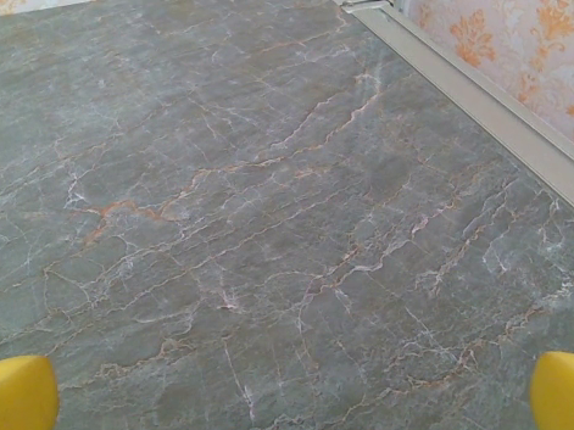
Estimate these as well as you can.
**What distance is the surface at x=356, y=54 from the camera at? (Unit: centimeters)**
Around 33.4 centimetres.

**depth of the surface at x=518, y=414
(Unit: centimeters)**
Around 16.3 centimetres.

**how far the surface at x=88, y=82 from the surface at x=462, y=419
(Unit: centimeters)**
Around 29.0 centimetres.

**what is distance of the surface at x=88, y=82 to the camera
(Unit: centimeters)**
Around 31.2 centimetres.

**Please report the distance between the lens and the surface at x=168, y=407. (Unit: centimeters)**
Around 16.7 centimetres.

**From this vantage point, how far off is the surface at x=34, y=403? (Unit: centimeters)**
Around 8.9 centimetres.

